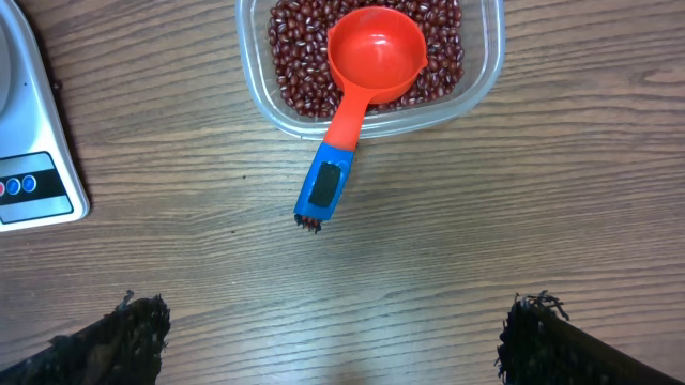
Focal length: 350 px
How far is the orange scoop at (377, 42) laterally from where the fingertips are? Roughly 2.5cm to the right for the orange scoop at (377, 42).
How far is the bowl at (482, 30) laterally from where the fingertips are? Roughly 8.7cm to the right for the bowl at (482, 30).
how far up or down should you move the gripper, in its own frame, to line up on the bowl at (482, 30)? The up/down offset of the bowl at (482, 30) from the tool axis, in gripper coordinates, is 7.3cm up.
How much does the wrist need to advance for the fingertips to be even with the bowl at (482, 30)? About 16.6cm along the axis.
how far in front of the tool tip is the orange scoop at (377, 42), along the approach Close to 19.6cm.
